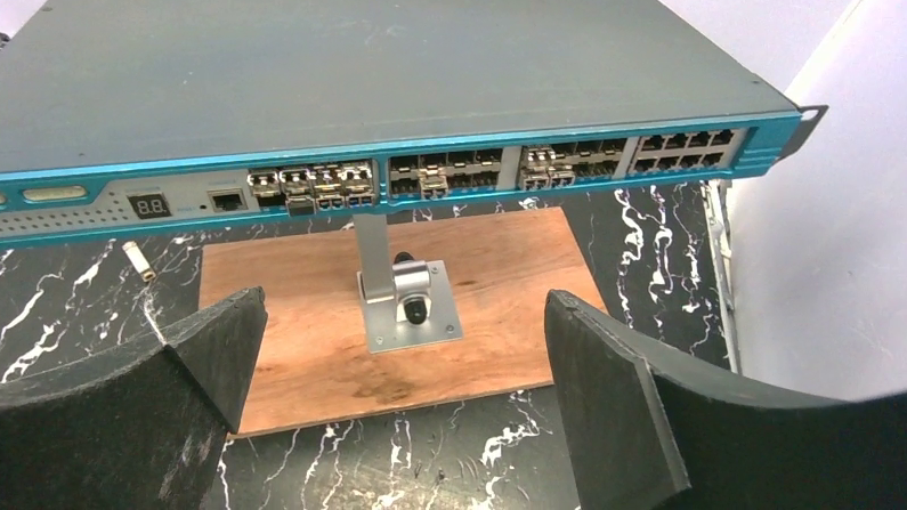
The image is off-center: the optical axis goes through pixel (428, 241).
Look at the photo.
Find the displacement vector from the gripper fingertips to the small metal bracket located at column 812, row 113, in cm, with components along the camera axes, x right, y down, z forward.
(22.2, -8.9, 12.3)

